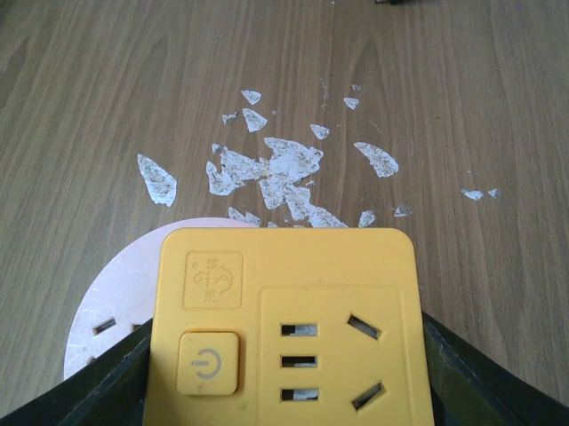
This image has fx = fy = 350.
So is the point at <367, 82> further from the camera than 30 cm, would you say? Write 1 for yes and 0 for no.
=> 0
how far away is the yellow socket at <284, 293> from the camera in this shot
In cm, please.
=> Approximately 7.6 cm.
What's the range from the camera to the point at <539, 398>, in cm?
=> Depth: 5.3 cm.
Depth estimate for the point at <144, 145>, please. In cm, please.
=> The camera is 19.5 cm from the point at <144, 145>.
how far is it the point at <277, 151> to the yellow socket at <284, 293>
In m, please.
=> It's about 0.126 m.
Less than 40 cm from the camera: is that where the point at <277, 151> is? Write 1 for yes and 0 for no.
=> 1
